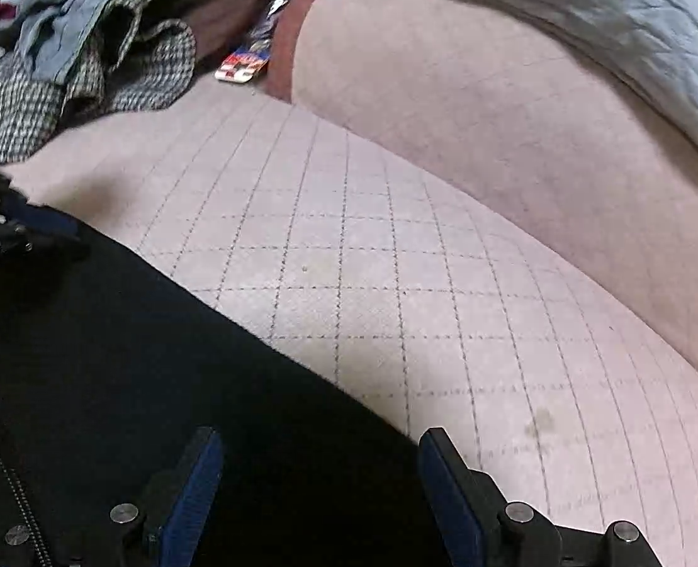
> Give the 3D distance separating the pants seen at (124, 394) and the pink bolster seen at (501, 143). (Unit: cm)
~33.9 centimetres
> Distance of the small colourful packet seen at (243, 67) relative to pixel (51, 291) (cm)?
~43.6 centimetres
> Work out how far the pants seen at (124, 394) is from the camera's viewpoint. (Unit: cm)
~15.1 centimetres
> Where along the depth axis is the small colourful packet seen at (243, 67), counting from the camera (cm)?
~48.4 centimetres
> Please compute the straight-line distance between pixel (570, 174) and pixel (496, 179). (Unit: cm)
~7.1 centimetres
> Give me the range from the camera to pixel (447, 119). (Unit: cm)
~34.0 centimetres
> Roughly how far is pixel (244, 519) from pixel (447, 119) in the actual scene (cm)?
~35.5 centimetres
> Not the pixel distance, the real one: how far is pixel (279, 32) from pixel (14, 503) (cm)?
~57.0 centimetres
